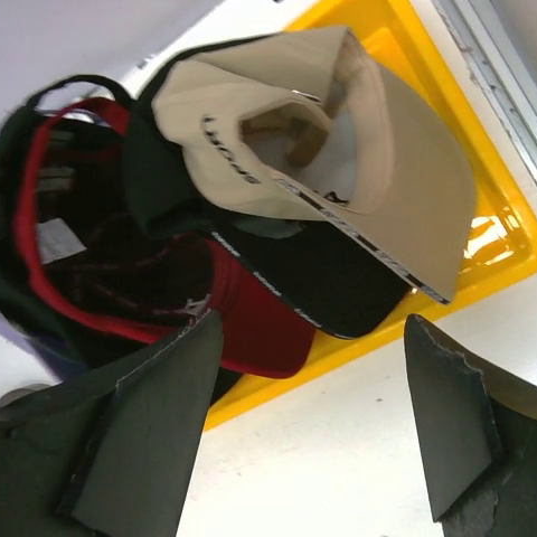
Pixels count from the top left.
How far does the yellow bin seen at <507, 246> sit from the gripper fingertips? Give it in mm. Tell me briefly.
Answer: Estimated at 238 mm.
Does the tan cap seen at <293, 128> lie on the left-hand or right-hand side of the gripper? Answer in a sentence.
Answer: I'd say left.
Determine the axial distance between the fingertips and the tan cap seen at <293, 128>. Give it in mm. Tell me briefly.
Answer: Roughly 222 mm ahead of the tips.
